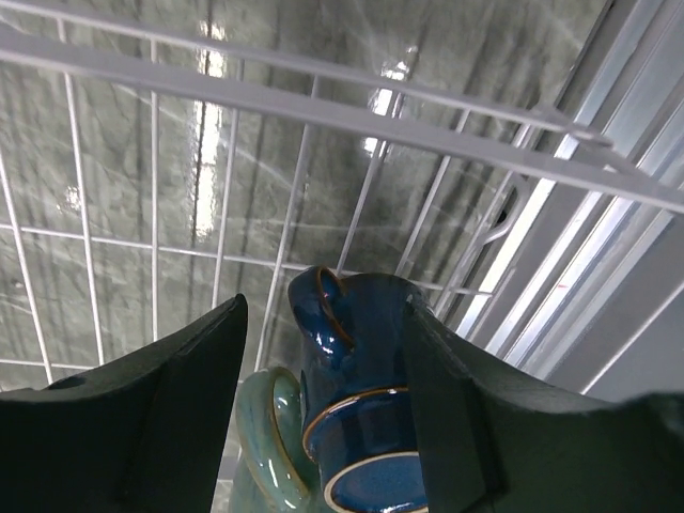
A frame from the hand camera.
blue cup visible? Yep
